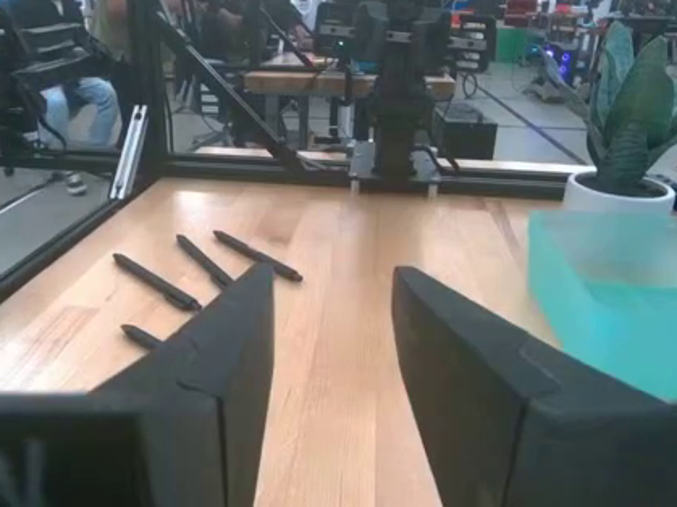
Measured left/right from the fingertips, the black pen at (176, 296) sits 3.9 in left.
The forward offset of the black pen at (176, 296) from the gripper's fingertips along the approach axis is 11.9 in.
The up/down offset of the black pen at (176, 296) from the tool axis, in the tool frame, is 6.5 in down.
